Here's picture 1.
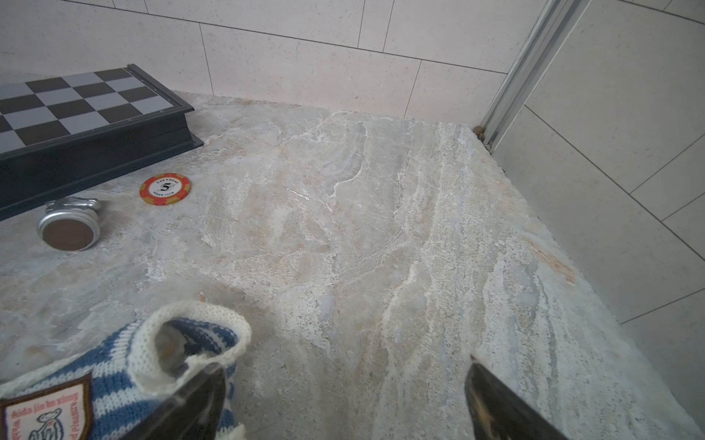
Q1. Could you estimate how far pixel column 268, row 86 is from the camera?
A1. 0.383 m

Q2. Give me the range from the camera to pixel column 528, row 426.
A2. 0.063 m

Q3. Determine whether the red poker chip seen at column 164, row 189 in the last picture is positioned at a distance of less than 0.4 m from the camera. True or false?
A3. True

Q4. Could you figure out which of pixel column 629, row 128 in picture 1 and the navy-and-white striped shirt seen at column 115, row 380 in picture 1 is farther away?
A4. Pixel column 629, row 128 in picture 1

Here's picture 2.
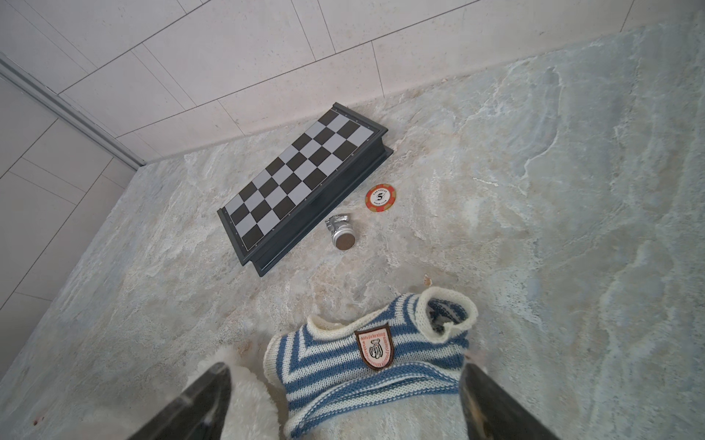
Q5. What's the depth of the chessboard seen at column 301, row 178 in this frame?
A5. 0.345 m

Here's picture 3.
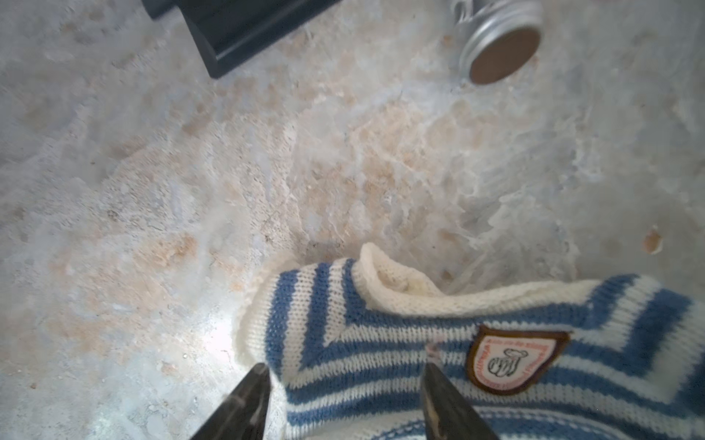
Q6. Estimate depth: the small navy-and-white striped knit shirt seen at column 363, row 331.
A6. 0.101 m

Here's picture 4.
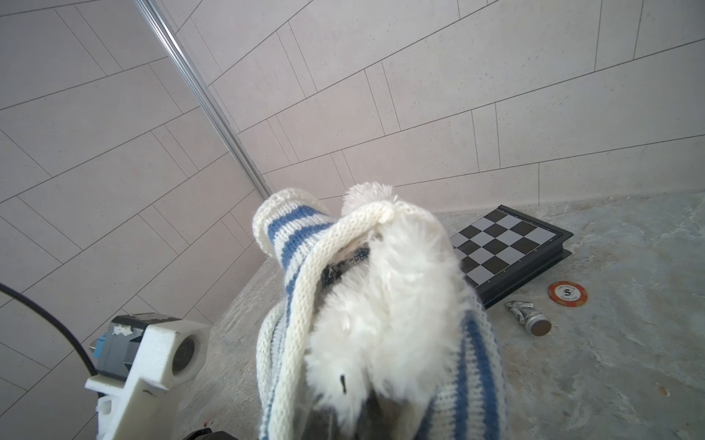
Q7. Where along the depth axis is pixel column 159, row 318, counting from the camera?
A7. 0.160 m

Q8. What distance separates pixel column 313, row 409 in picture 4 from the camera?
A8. 0.080 m

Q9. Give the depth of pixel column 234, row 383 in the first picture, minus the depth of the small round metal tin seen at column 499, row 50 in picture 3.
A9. 0.053 m

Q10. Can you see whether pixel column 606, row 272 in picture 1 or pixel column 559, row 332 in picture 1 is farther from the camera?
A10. Pixel column 606, row 272 in picture 1

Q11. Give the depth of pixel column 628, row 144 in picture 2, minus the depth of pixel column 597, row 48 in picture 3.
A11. 0.133 m

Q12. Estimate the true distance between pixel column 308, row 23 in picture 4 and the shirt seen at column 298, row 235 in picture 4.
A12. 0.552 m

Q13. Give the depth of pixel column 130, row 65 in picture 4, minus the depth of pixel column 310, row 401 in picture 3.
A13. 0.492 m

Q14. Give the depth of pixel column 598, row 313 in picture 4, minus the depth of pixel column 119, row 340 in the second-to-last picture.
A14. 0.174 m

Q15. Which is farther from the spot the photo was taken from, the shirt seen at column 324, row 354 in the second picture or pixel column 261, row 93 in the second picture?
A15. Pixel column 261, row 93 in the second picture

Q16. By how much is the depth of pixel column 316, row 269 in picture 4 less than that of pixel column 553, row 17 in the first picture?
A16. 0.238 m

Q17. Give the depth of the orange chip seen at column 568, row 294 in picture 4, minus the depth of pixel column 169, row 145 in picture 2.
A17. -0.319 m

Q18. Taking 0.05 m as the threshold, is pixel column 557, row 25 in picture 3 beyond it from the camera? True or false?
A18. True

